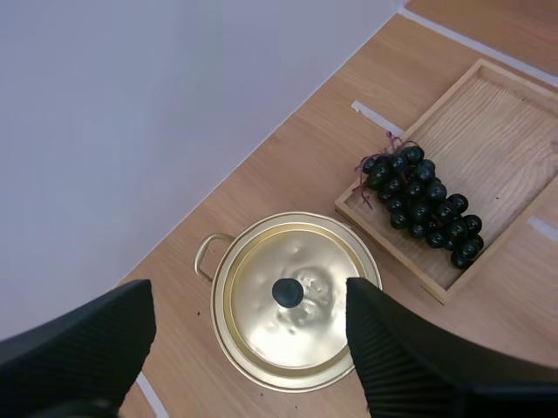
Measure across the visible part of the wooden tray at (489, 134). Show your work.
Actual size ≈ 16.0 cm
Edges: (416, 122), (520, 225)
Apparent size = √((520 - 416)² + (225 - 122)²) = 146 px
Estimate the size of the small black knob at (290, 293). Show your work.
Actual size ≈ 2.9 cm
Edges: (272, 293), (302, 293)
Apparent size = 302 - 272 = 30 px
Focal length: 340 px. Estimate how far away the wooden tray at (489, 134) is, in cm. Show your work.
Depth = focal length · actual size / apparent size = 340 · 16.0 / 146 = 37.3 cm
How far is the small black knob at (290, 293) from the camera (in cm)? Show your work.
Depth = focal length · actual size / apparent size = 340 · 2.9 / 30 = 32.9 cm
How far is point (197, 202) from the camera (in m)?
0.476
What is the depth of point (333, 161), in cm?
45.0
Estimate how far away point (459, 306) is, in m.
0.355
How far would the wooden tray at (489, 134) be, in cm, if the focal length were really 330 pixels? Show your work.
Depth = focal length · actual size / apparent size = 330 · 16.0 / 146 = 36.2 cm
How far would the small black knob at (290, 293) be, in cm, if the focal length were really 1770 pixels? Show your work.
Depth = focal length · actual size / apparent size = 1770 · 2.9 / 30 = 171.1 cm
